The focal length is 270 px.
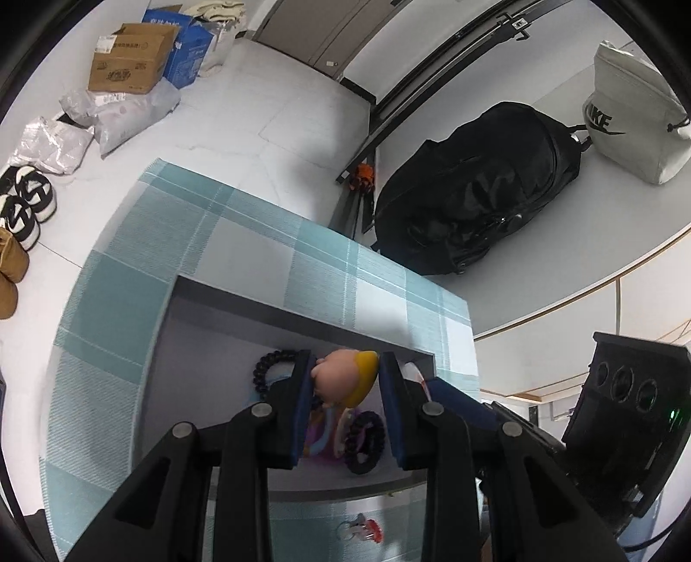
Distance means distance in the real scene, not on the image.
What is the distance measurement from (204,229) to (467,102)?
3.303ft

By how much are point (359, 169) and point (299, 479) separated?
109.7cm

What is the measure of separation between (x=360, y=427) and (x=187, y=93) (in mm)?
1311

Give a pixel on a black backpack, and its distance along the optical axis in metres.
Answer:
(471, 195), 0.374 metres

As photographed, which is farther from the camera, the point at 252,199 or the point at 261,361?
the point at 252,199

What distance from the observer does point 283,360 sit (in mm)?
180

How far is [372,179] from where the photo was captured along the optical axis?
104.8 cm

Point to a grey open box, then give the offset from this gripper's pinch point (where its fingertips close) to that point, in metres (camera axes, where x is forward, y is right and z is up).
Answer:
(207, 311), offset (0.006, -0.077, 0.025)

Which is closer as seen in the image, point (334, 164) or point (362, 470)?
point (362, 470)

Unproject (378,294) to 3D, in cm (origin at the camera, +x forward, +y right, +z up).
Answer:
(27.7, 3.5, 0.1)

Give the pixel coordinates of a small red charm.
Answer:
(367, 530)

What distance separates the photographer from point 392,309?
28.0cm

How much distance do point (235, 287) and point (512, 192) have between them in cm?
39.9

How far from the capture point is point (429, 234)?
1.501 ft

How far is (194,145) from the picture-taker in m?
0.70

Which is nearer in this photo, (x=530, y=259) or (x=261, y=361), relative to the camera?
(x=261, y=361)

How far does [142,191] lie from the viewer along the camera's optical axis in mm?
158

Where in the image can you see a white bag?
(631,108)

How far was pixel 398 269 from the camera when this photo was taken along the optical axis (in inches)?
12.43

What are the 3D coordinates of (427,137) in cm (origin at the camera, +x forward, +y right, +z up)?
(86.7, 32.2, 61.0)

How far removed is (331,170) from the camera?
106.8 cm
